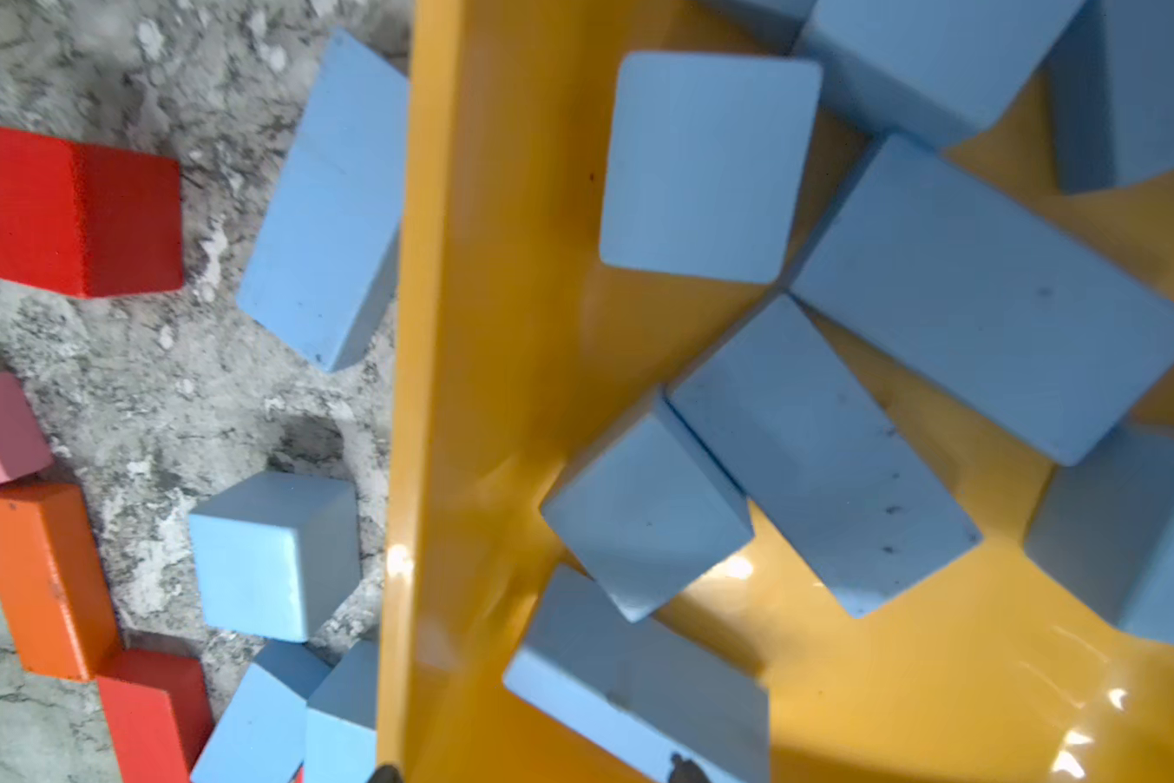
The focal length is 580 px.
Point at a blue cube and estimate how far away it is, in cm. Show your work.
Pixel: (711, 127)
Edges: (609, 152), (801, 174)
Span in the image = √((801 − 609)² + (174 − 152)²) = 193 px
Actual span ≈ 3.0 cm
Depth = focal length × actual span ÷ span in the image = 580 × 3.0 ÷ 193 = 9.0 cm
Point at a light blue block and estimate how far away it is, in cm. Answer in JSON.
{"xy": [318, 286], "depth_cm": 13.2}
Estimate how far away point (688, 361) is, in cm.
12.8
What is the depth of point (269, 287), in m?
0.13
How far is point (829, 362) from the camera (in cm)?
10.8
